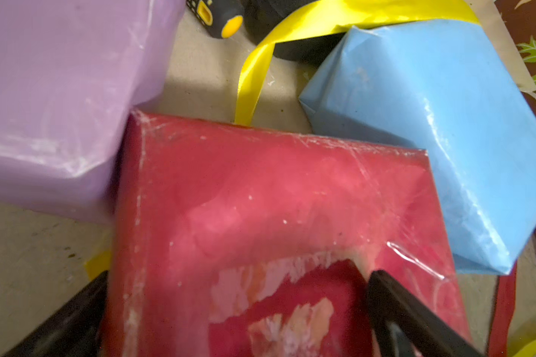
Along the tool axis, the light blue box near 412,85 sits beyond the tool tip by 7 centimetres.
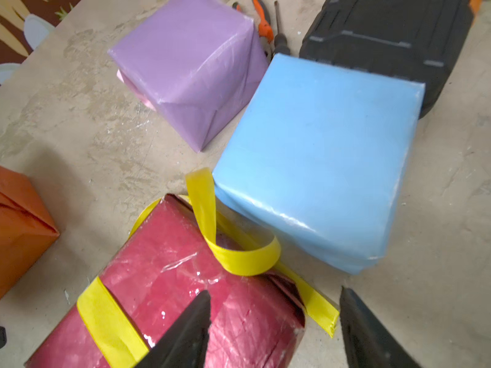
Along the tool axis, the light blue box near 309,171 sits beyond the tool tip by 7 centimetres.
